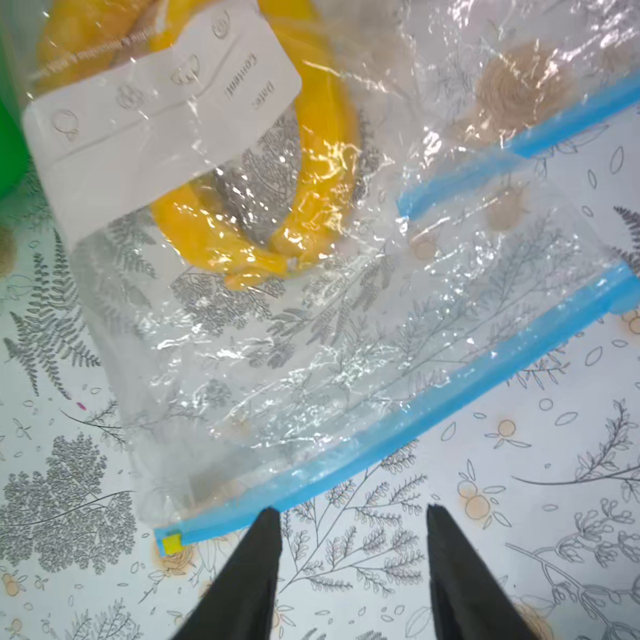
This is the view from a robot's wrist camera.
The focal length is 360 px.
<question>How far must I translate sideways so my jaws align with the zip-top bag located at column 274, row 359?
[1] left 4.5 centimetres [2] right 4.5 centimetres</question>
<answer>1</answer>
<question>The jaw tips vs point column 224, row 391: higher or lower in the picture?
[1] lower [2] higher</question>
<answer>1</answer>
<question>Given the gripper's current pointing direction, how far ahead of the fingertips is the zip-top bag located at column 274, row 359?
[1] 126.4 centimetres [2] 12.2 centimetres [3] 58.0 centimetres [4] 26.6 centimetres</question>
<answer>2</answer>
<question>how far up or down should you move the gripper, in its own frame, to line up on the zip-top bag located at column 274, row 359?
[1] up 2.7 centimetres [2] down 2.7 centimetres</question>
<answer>2</answer>
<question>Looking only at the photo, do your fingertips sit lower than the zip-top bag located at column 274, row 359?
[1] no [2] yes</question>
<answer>2</answer>
